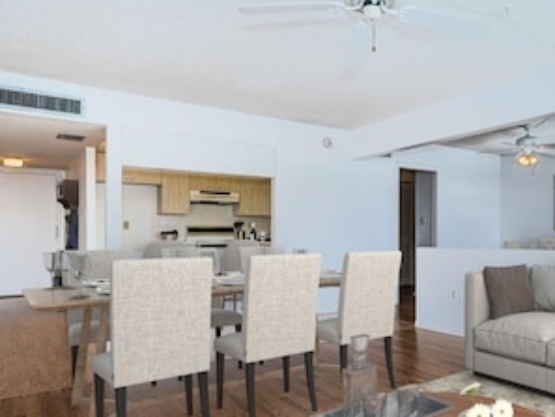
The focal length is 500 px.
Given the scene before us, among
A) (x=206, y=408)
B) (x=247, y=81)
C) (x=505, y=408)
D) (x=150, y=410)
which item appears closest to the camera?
(x=505, y=408)

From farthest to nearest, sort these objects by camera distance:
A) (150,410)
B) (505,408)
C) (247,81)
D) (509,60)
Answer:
(247,81) > (509,60) > (150,410) > (505,408)

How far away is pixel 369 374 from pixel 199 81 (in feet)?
12.8

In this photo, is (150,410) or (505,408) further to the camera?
(150,410)

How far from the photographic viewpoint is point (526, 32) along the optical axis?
355 cm

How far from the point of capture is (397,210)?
7.24 metres

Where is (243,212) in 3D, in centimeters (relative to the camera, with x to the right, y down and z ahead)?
(-40, 9, 720)

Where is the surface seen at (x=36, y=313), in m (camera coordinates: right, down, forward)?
(-3.24, 1.51, 7.58)

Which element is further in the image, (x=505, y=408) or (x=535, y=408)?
(x=535, y=408)

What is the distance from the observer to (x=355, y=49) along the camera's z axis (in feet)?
12.6

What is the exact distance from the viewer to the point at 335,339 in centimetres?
343

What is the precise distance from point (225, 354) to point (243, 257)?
5.03 feet

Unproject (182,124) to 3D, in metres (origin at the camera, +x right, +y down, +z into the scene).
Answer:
(-0.98, -0.89, 6.02)

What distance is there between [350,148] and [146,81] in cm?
283

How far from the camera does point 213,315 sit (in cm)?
422

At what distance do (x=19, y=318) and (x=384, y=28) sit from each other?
601 centimetres

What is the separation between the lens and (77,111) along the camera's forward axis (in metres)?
5.52

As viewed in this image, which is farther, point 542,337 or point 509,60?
point 509,60

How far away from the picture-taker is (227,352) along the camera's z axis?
3180mm

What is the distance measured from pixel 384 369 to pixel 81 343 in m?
2.21

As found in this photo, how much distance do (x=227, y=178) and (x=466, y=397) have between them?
5.40m

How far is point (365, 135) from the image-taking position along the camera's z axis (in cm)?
670

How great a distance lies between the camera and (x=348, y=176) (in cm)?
701
